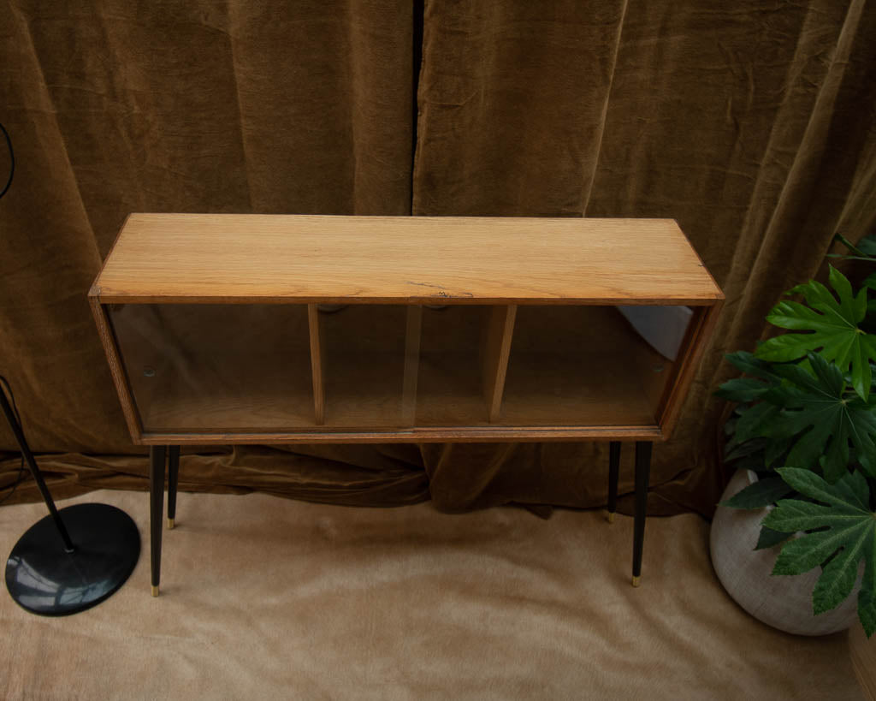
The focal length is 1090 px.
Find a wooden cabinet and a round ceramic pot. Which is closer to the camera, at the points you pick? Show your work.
Wooden cabinet: pixel (400, 328), depth ≈ 202.4 cm
Round ceramic pot: pixel (757, 575), depth ≈ 236.6 cm
Comparison: 202.4 < 236.6
Closer to the camera: wooden cabinet
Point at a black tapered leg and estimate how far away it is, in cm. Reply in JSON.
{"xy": [156, 508], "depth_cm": 221.7}
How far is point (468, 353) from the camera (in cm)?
210.1
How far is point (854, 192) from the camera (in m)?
2.194
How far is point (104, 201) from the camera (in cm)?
224.1
